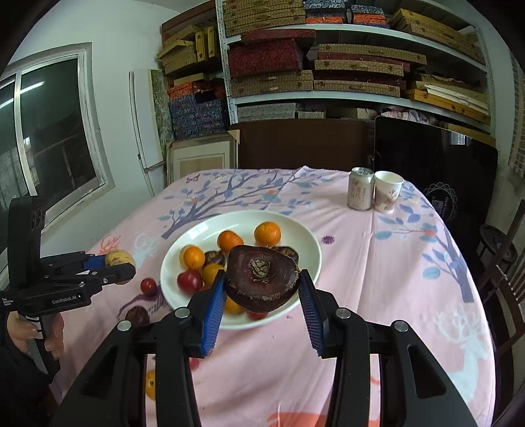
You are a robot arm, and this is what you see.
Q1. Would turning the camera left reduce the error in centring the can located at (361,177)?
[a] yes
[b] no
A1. [b] no

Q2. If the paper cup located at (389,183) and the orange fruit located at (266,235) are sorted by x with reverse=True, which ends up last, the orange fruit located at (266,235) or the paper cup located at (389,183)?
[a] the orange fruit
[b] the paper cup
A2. [a] the orange fruit

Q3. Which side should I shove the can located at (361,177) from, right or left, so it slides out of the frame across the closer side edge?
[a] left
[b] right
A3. [a] left

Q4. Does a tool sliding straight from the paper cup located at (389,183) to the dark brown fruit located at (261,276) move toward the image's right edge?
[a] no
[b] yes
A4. [a] no

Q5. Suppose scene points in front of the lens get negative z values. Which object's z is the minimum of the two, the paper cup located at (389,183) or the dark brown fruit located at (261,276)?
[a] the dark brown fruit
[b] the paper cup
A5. [b] the paper cup

